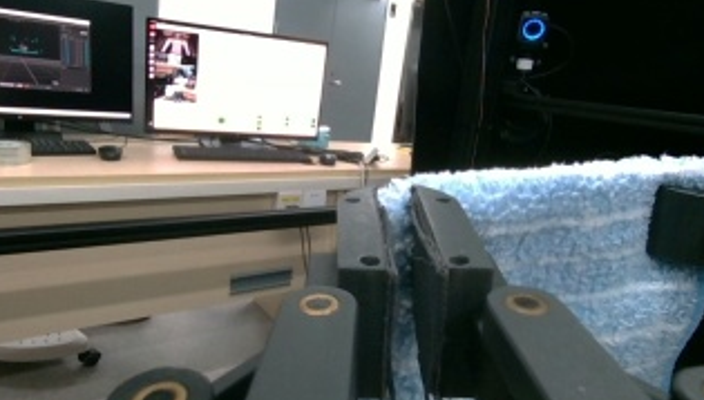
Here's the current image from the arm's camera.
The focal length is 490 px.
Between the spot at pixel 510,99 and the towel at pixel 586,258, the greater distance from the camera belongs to the spot at pixel 510,99.
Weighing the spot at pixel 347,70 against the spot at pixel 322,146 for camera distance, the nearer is the spot at pixel 322,146.
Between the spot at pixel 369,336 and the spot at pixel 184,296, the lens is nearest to the spot at pixel 369,336.
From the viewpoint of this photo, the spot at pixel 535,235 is 14.3 cm away.
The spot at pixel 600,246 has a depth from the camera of 15.6 cm.
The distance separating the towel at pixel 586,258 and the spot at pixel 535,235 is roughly 2.5 cm.
